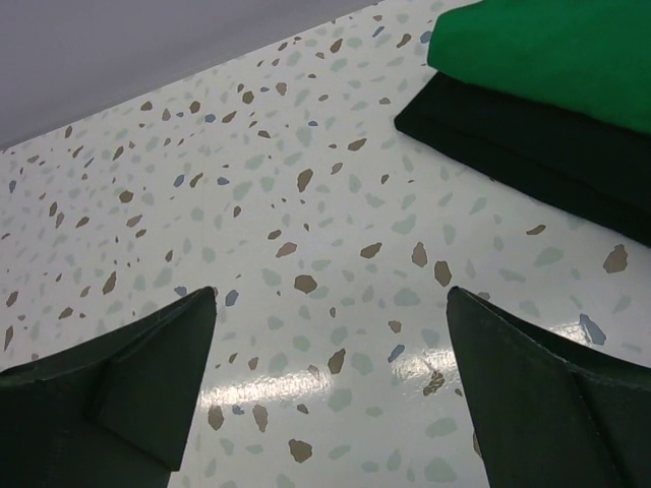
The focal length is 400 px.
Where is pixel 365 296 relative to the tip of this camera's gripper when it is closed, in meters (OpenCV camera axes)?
(0.027, 0.019, 0.168)

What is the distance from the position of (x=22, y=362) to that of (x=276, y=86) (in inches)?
15.40

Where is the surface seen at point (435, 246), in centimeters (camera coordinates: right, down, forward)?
(8.0, -0.3, 31.4)

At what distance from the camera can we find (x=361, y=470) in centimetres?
27.4

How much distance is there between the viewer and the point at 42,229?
47.3 cm

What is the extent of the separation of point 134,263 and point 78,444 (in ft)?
1.219

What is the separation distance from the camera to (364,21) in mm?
426

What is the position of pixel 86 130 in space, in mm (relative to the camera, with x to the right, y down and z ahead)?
(-321, -156, 515)

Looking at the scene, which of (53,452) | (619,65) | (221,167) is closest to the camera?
(53,452)

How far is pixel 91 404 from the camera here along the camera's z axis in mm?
74

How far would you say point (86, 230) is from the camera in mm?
447

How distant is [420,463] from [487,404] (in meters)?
0.182

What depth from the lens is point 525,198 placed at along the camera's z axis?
11.98 inches

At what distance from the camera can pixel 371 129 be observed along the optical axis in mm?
373

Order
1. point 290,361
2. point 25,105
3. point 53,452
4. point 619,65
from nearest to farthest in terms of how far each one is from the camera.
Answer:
point 53,452 → point 619,65 → point 290,361 → point 25,105

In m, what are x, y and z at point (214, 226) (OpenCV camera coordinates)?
(-0.117, -0.023, 0.391)

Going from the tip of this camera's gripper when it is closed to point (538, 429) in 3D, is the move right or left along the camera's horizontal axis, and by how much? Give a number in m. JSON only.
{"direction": "right", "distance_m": 0.045}

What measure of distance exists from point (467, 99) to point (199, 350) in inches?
10.17

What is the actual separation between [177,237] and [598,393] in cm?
39.3

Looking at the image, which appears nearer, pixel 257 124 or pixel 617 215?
pixel 617 215

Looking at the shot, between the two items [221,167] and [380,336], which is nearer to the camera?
[380,336]

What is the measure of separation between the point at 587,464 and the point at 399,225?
267 mm

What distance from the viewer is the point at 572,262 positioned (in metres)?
0.278

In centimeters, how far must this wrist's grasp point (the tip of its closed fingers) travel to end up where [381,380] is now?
16.5

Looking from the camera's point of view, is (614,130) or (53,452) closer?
(53,452)

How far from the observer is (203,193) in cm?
41.1

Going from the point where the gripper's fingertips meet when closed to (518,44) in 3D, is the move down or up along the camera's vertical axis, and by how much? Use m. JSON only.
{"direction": "up", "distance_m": 0.142}
